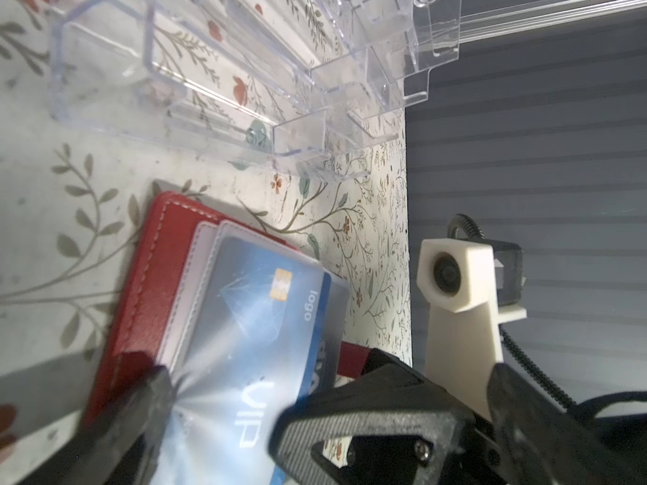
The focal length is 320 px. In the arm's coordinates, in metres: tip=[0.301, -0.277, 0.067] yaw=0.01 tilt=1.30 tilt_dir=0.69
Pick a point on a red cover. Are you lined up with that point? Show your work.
Red cover: at (147, 289)
Spot straight below the gripper: (230, 368)
Gap right in the image ≈ -0.028 m
Gap up in the image ≈ 0.025 m
Image right, in the arm's axes = (cos(yaw), sin(yaw)) = (cos(0.01), sin(0.01)) = (1.000, 0.010)
Image up, in the arm's axes = (-sin(yaw), cos(yaw)) = (-0.010, 1.000)
Move = gap right × image right + gap up × image up = -0.028 × (1.000, 0.010) + 0.025 × (-0.010, 1.000) = (-0.028, 0.025) m
New position = tip + move = (0.301, -0.277) + (-0.028, 0.025) = (0.273, -0.252) m
Length of the move = √((-0.028)² + 0.025²) = 0.038 m
Lined up (within 0.02 m)? 0.038 ≥ 0.02, so no
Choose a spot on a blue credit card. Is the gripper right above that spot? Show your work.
Blue credit card: at (266, 318)
Spot straight below the gripper: (230, 368)
Gap right in the image ≈ 0.014 m
Gap up in the image ≈ 0.013 m
Image right, in the arm's axes = (cos(yaw), sin(yaw)) = (cos(0.01), sin(0.01)) = (1.000, 0.010)
Image up, in the arm's axes = (-sin(yaw), cos(yaw)) = (-0.010, 1.000)
Move = gap right × image right + gap up × image up = 0.014 × (1.000, 0.010) + 0.013 × (-0.010, 1.000) = (0.014, 0.013) m
New position = tip + move = (0.301, -0.277) + (0.014, 0.013) = (0.315, -0.264) m
Length of the move = √(0.014² + 0.013²) = 0.019 m
Lined up (within 0.02 m)? 0.019 < 0.02, so yes
